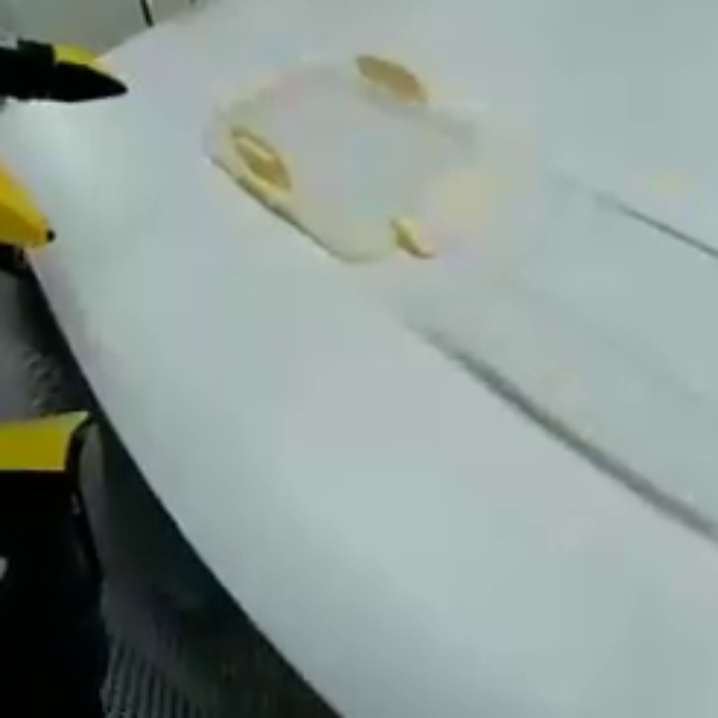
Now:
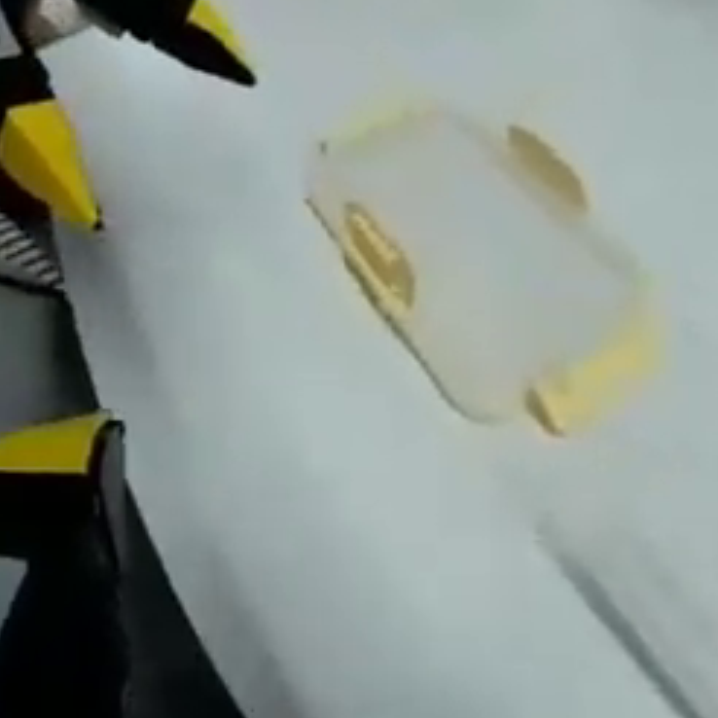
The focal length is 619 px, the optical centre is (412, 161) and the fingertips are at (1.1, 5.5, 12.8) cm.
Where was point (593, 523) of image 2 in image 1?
[463, 311]
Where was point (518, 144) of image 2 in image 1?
[366, 69]
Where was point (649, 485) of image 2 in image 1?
[512, 277]
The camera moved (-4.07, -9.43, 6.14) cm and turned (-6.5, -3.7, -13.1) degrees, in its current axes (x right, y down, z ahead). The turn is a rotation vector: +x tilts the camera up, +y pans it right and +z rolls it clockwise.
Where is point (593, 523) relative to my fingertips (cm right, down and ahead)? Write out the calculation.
Same point in image 1: (463, 311)
Lens distortion: too large to triangulate
Depth ~ 19.2 cm
Right of the camera ~ 6.6 cm
Down from the camera ~ 13.3 cm
Offset = (right, down, depth) - fingertips = (6.6, 13.3, 19.2) - (1.1, 5.5, 12.8) = (5.5, 7.8, 6.4) cm
Between the fingers? no
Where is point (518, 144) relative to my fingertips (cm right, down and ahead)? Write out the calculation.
Same point in image 1: (366, 69)
Lens distortion: small
Corrected for the turn = (366, 69) rotated by (6.5, 3.7, 13.1) degrees = (436, -7)
Parallax in y = -7 - 144 = -151 px
Pixels from centre = -7 - 161 = -168 px
Depth = (focal length * move down - pixels from centre * move ahead) / parallax = (619 * (-9.43) - (-168) * 6.14) / (-151) = (-5837.17 - (-1031.52)) / (-151) = -4805.65 / (-151) = 31.8 cm
Right of the camera = (x - centre x) * depth / focal length = (518 - 412) * 31.8 / 619 = 5.4 cm
Down from the camera = (y - centre y) * depth / focal length = (144 - 161) * 31.8 / 619 = -0.9 cm
Offset = (right, down, depth) - fingertips = (5.4, -0.9, 31.8) - (1.1, 5.5, 12.8) = (4.3, -6.4, 19.0) cm
Between the fingers? no
